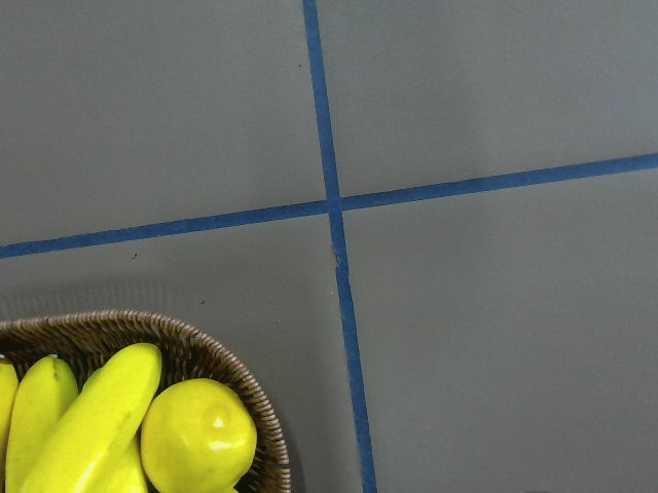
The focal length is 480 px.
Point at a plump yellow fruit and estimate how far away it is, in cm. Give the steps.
Pixel: (197, 437)
Opposite edges: (141, 435), (256, 435)
Apparent size = 256 - 141 = 115 px
Physical size ≈ 7.1 cm
Depth = focal length · physical size / apparent size = 480 · 7.1 / 115 = 29.6 cm
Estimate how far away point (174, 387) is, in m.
0.31
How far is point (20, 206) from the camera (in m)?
0.38
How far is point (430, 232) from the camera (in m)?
0.35
